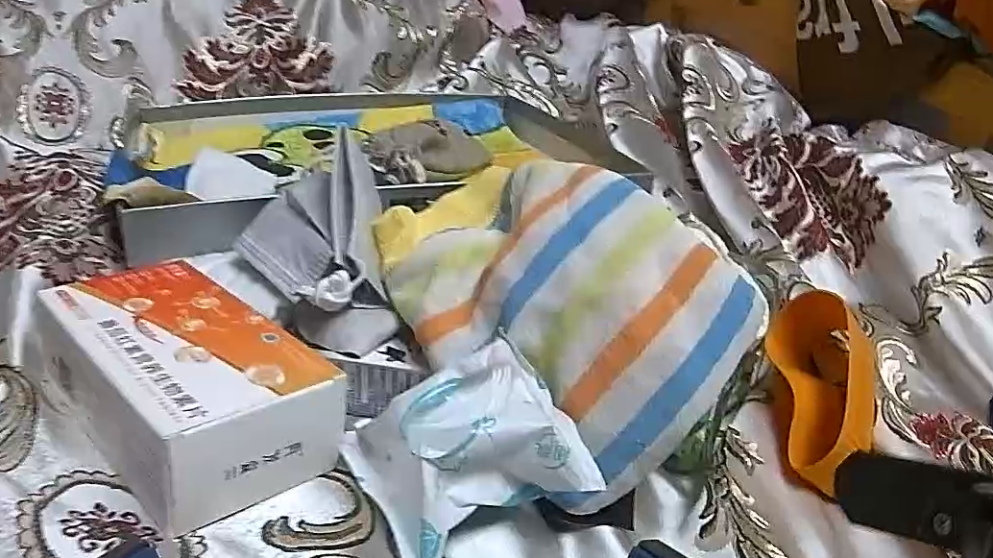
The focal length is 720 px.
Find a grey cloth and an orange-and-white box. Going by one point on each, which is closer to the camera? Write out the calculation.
Grey cloth: at (328, 241), depth ≈ 31.5 cm
Orange-and-white box: at (194, 385), depth ≈ 24.1 cm
Depths: 24.1 < 31.5
Closer to the camera: orange-and-white box
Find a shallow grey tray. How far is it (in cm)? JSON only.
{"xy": [204, 217], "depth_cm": 38.3}
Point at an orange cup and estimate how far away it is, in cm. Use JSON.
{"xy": [823, 385], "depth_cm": 30.3}
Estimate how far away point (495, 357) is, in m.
0.268
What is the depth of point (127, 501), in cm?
24.5
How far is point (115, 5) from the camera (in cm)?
58.2
